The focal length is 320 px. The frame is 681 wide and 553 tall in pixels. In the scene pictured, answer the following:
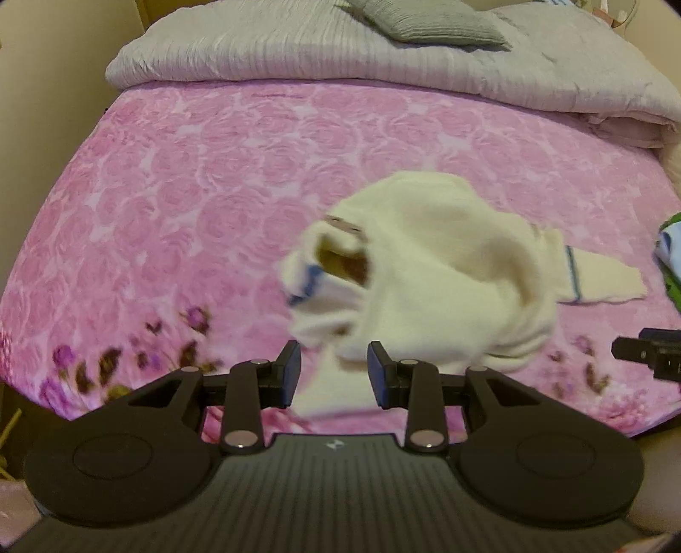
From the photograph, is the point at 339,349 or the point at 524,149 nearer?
the point at 339,349

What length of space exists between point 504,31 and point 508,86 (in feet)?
1.243

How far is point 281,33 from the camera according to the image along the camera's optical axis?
2.161 feet

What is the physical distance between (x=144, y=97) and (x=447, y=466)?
105.6 cm

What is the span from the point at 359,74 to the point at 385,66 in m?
0.072

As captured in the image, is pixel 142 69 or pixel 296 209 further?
pixel 142 69

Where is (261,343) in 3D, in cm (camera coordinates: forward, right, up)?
(41.0, -9.8, -9.5)

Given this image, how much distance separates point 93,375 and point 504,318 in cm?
59.8

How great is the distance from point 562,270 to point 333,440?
1.837 feet

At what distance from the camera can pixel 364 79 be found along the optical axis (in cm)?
71.3

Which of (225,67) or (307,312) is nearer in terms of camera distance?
(307,312)

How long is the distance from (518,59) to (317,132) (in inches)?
26.01

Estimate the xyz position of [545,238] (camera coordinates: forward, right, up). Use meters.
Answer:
(0.483, 0.385, 0.064)

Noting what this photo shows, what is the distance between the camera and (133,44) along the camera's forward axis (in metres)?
0.675

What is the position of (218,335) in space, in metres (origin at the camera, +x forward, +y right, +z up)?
(0.413, -0.161, -0.087)

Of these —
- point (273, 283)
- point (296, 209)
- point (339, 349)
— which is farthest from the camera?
point (296, 209)

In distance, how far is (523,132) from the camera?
2.116ft

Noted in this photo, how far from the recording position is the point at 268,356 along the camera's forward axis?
1.318 ft

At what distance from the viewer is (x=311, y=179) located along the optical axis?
0.560 m

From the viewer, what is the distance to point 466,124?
0.644 metres

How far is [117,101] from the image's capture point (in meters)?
0.722

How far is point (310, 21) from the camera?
0.704 meters

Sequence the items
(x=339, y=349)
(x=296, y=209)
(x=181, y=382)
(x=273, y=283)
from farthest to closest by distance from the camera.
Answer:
(x=296, y=209) > (x=273, y=283) > (x=339, y=349) > (x=181, y=382)
